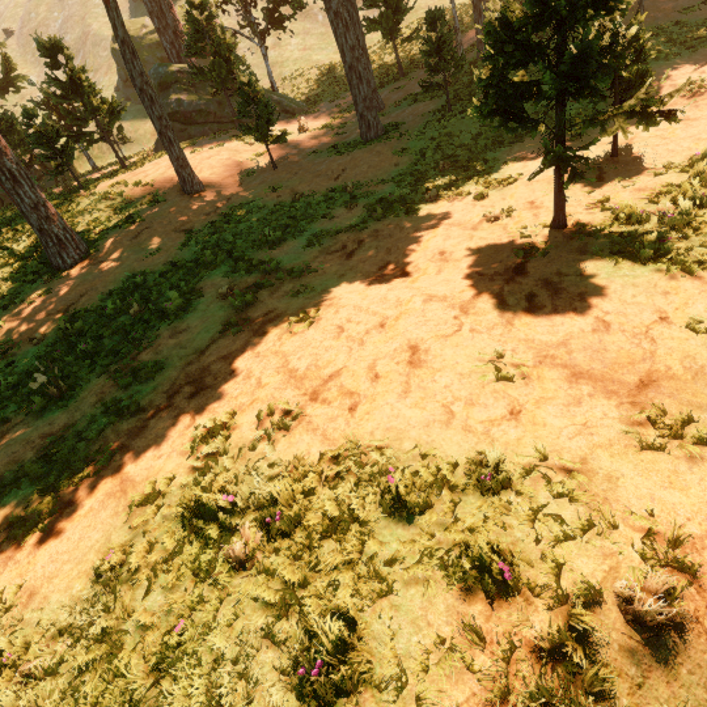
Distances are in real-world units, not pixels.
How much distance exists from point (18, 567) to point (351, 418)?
4.91 metres

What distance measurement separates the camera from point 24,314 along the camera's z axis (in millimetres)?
12994

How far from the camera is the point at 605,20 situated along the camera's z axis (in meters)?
7.80

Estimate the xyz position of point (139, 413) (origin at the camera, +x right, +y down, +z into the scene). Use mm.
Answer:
(-3978, 1106, 7829)

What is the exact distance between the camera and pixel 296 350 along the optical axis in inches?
301

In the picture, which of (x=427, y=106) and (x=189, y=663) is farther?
(x=427, y=106)

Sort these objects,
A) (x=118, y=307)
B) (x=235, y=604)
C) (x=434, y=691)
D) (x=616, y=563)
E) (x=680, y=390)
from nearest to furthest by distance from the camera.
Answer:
(x=434, y=691) < (x=616, y=563) < (x=235, y=604) < (x=680, y=390) < (x=118, y=307)

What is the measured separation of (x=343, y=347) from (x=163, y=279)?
27.5ft

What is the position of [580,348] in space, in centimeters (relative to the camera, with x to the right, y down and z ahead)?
(327, -7, 600)

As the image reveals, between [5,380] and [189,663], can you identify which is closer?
[189,663]

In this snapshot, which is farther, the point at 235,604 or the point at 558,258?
the point at 558,258

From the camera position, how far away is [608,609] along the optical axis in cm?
341

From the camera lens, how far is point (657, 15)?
1805 cm

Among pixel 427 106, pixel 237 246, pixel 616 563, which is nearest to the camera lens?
pixel 616 563

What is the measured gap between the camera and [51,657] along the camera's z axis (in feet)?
14.2

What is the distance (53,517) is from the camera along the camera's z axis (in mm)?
6275

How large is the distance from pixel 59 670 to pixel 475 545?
4400 mm

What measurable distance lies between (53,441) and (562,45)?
11768mm

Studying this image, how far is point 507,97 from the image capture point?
27.1ft

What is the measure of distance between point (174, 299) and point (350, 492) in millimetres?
8467

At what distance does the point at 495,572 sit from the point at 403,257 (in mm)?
8164

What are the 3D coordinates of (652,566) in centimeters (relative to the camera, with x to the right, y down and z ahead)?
(257, 182, 356)

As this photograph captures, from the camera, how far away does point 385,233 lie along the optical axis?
12017 mm
